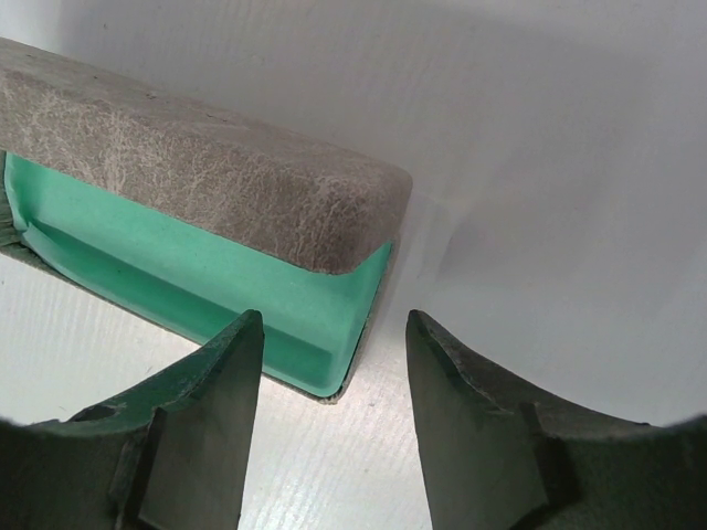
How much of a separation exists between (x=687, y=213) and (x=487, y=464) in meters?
0.12

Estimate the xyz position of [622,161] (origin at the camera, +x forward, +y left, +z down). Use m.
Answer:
(0.143, -0.080, -0.031)

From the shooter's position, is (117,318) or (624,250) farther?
(117,318)

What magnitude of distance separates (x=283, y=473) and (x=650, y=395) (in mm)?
136

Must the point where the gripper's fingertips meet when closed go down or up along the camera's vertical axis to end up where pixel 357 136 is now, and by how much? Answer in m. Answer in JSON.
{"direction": "up", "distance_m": 0.061}

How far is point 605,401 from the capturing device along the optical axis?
0.15 meters

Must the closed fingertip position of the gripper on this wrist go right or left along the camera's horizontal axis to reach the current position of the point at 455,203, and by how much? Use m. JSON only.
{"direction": "right", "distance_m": 0.040}

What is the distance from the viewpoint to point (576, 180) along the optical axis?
147 millimetres

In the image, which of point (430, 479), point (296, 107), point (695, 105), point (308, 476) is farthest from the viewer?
point (308, 476)

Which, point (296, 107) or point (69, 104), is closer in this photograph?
point (69, 104)

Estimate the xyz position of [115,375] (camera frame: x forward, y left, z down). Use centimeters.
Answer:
(20.5, 10.5, 4.9)

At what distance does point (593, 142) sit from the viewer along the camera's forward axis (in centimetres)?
14.4

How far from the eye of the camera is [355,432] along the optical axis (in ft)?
0.59

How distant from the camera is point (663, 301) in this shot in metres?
0.15

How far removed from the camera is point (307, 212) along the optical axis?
3.25 inches

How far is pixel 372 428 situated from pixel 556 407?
0.365ft

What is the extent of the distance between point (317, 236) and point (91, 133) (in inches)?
1.97

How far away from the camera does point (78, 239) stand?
0.20 metres

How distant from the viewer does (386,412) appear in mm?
176

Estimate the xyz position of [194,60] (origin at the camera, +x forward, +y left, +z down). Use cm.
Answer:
(17.2, 5.8, -7.5)

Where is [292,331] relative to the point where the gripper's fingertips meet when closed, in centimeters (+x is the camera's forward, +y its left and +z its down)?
(2.9, 1.7, 0.8)

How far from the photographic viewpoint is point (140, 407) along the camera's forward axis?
7.5 centimetres

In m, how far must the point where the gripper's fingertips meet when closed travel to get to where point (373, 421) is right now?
0.05

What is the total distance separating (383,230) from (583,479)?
0.07 meters

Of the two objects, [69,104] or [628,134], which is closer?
[69,104]

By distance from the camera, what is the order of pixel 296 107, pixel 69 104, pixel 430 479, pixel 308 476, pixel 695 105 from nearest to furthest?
1. pixel 69 104
2. pixel 430 479
3. pixel 695 105
4. pixel 296 107
5. pixel 308 476

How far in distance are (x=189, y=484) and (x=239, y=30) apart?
0.15 meters
